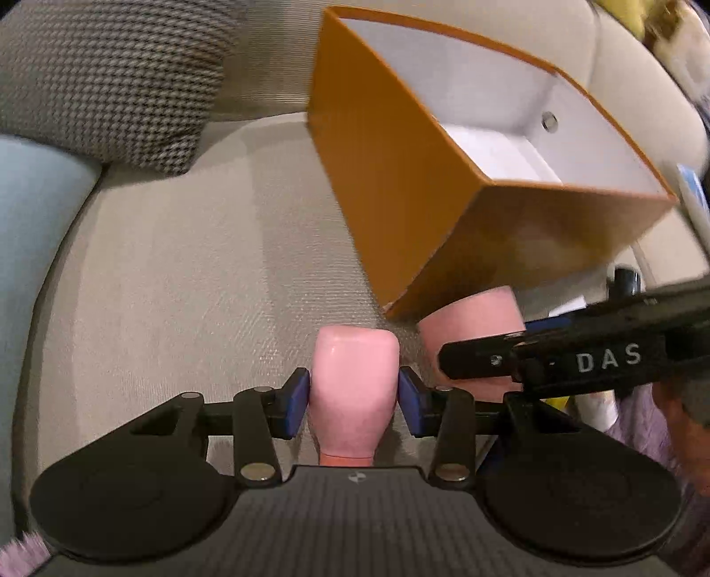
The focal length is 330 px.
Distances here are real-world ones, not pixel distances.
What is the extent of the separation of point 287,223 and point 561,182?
0.973 feet

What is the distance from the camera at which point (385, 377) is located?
12.5cm

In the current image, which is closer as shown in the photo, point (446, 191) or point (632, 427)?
point (446, 191)

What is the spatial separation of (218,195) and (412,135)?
0.143m

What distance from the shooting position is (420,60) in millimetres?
234

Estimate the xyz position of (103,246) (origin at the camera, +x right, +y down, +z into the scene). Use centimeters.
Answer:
(-16.7, -3.1, 16.4)

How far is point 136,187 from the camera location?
0.189 m

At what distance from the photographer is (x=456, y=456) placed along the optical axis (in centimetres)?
6.4

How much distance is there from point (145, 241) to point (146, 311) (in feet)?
0.162

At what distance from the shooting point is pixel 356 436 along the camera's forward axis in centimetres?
12.0

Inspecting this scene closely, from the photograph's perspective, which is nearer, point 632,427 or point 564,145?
point 632,427

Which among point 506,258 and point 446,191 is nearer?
point 446,191

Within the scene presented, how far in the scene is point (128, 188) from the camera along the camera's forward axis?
0.188 meters

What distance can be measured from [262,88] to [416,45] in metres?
0.144

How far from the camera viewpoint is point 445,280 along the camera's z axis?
0.152m

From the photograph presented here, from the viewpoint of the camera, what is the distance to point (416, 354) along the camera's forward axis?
180mm

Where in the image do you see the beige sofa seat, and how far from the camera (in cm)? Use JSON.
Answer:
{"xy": [200, 275], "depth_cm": 17.2}

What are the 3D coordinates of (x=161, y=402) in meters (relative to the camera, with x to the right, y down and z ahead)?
(-0.100, 0.054, 0.136)
